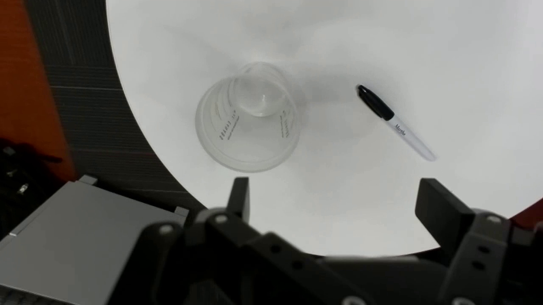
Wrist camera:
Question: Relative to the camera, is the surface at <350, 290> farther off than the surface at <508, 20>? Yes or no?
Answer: no

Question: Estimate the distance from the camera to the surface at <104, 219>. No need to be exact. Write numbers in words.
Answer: one hundred eleven centimetres

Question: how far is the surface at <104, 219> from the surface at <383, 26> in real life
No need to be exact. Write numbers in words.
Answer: one hundred thirteen centimetres

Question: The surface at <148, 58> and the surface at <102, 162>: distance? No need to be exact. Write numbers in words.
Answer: one hundred four centimetres

